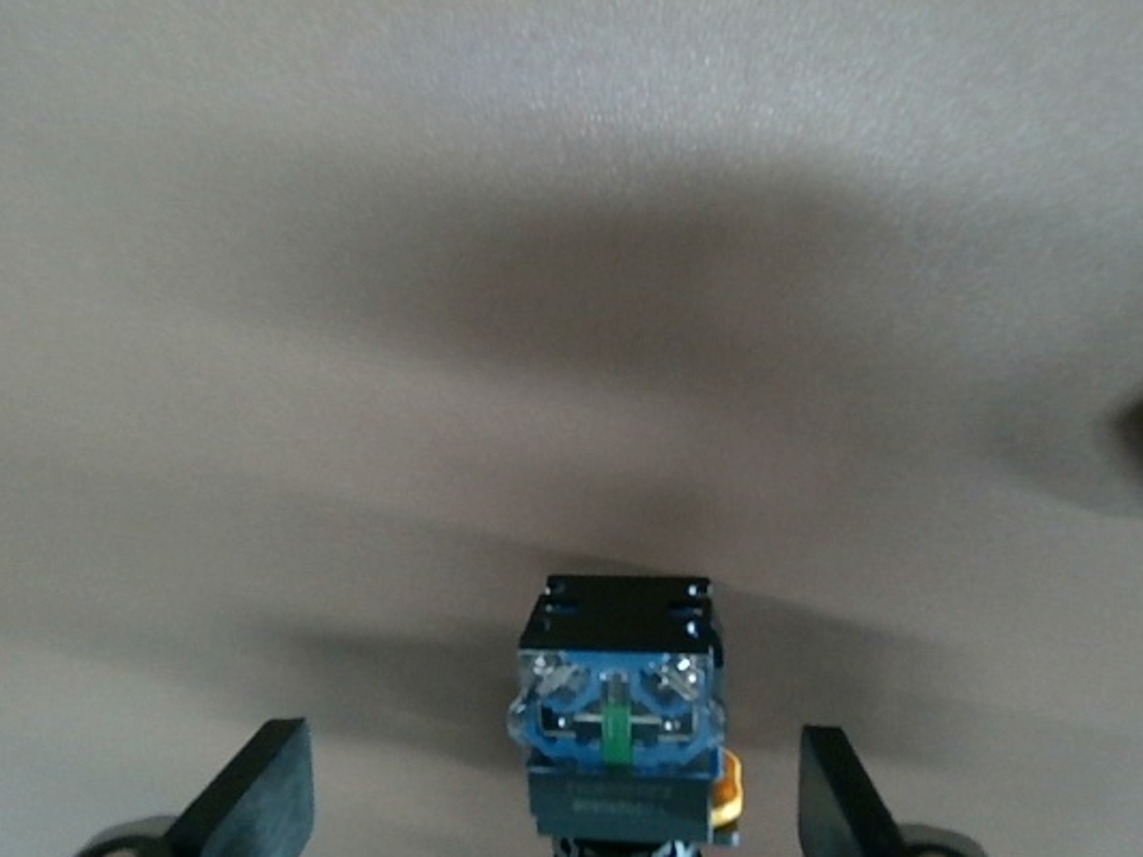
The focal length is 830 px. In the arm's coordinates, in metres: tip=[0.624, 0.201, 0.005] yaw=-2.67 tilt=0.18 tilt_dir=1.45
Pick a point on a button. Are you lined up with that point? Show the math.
Button: pixel (617, 729)
Going straight down, the gripper lands at: (563, 744)
Gap right in the image ≈ 0.013 m
Gap up in the image ≈ 0.018 m
Image right, in the arm's axes = (cos(yaw), sin(yaw)) = (cos(-2.67), sin(-2.67)) = (-0.891, -0.454)
Image up, in the arm's axes = (-sin(yaw), cos(yaw)) = (0.454, -0.891)
Move = gap right × image right + gap up × image up = 0.013 × (-0.891, -0.454) + 0.018 × (0.454, -0.891) = (-0.003, -0.022) m
Target = tip + move = (0.624, 0.201) + (-0.003, -0.022) = (0.621, 0.179) m
Distance to move = √((-0.003)² + (-0.022)²) = 0.022 m
Lined up (within 0.02 m)? 0.022 ≥ 0.02, so no
